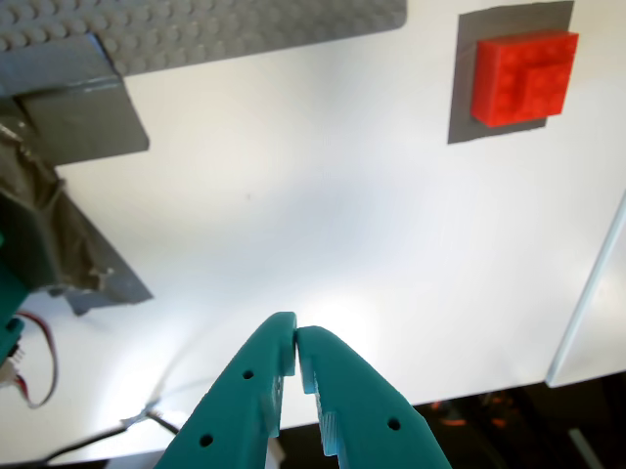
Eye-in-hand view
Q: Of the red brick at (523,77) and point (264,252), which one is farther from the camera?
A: point (264,252)
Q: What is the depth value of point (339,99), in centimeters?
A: 14.4 cm
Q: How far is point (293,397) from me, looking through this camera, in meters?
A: 0.301 m
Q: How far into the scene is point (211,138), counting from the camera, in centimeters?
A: 15.0 cm
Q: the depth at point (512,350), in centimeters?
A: 26.2 cm
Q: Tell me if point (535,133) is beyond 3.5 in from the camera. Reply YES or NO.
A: YES
